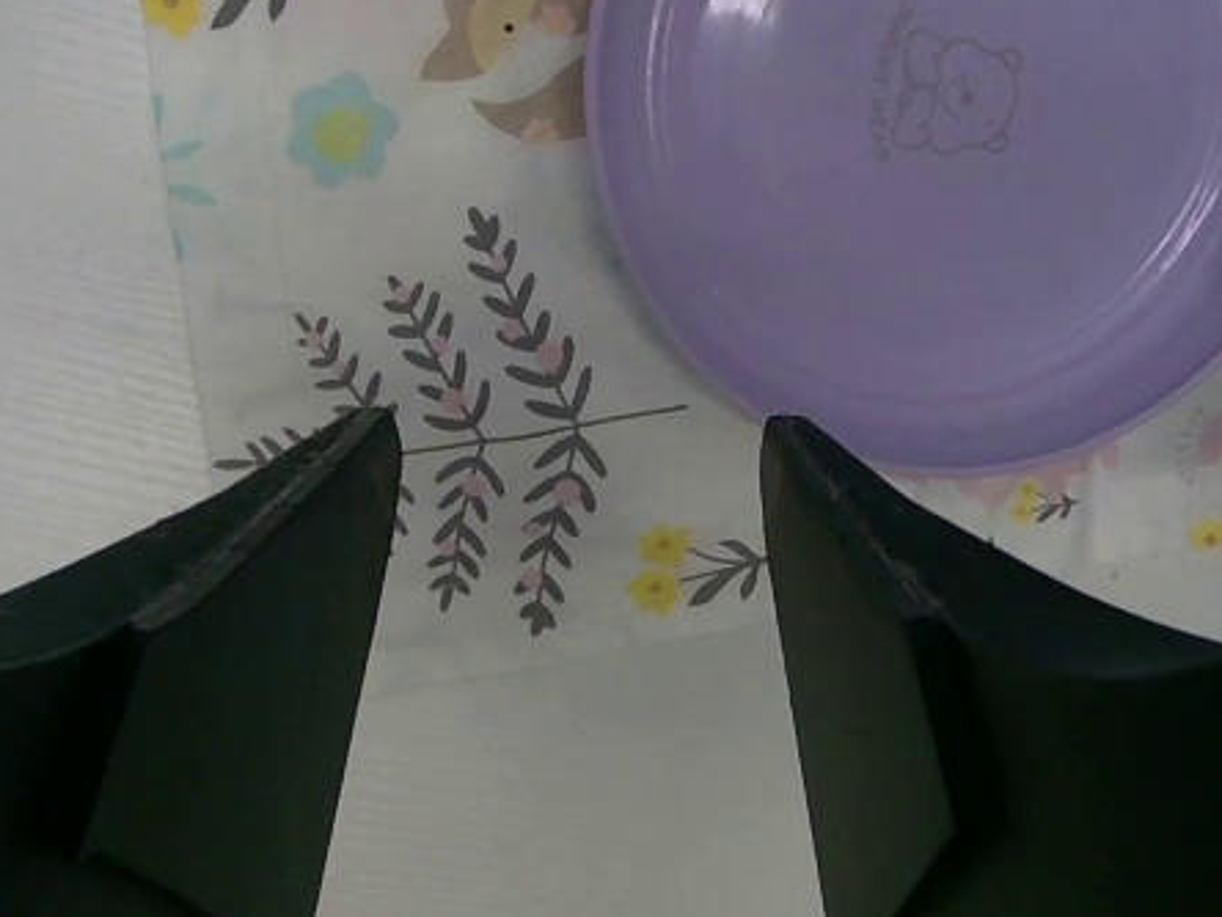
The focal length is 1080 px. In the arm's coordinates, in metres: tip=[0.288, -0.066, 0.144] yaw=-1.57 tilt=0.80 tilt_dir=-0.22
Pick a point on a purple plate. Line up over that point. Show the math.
Purple plate: at (975, 48)
Going straight down, the gripper lands at: (489, 324)
Offset right in the image ≈ 0.124 m
Offset up in the image ≈ 0.070 m
Image right, in the arm's axes = (cos(yaw), sin(yaw)) = (cos(-1.57), sin(-1.57)) = (0.001, -1.000)
Image up, in the arm's axes = (-sin(yaw), cos(yaw)) = (1.000, 0.001)
Move = offset right · image right + offset up · image up = 0.124 · (0.001, -1.000) + 0.070 · (1.000, 0.001) = (0.070, -0.124) m
Goal = tip + move = (0.288, -0.066) + (0.070, -0.124) = (0.358, -0.190) m
Length of the move = √(0.070² + (-0.124)²) = 0.142 m
Lined up before the move (within 0.02 m)? 0.142 ≥ 0.02, so no
